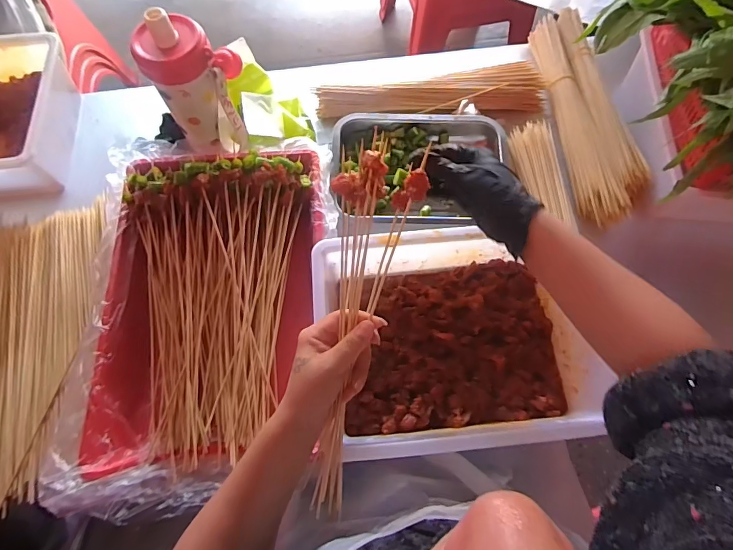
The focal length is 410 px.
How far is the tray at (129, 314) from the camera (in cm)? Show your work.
Opposite edges: (182, 156), (129, 468)
Actual size ≈ 37.2 cm
Size in the image = √((182 − 129)² + (468 − 156)²) = 316 px
Depth = focal length × actual size ÷ size in the image = 410 × 37.2 ÷ 316 = 48.3 cm
